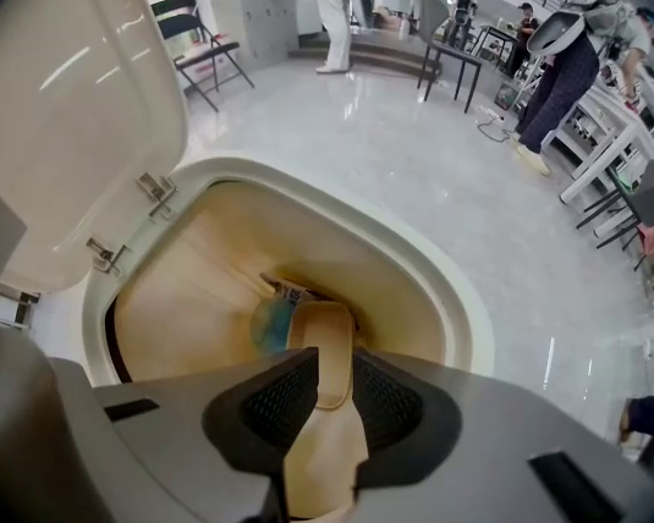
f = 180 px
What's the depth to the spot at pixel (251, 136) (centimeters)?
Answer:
Approx. 78.5cm.
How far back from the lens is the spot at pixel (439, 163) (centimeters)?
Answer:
Approx. 67.1cm.
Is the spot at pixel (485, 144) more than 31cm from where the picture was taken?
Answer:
Yes.
